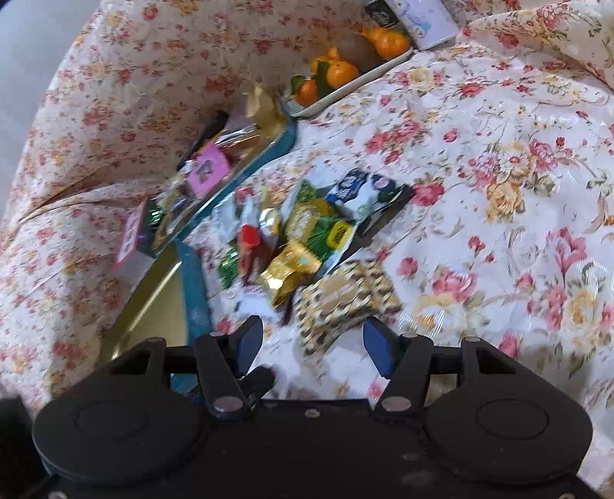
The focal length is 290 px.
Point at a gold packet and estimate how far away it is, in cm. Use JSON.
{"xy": [286, 271], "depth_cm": 19.8}
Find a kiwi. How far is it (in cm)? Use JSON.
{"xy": [355, 49], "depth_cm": 29.8}
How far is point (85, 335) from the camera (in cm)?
36.9
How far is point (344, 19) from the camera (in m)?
0.333
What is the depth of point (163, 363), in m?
0.070
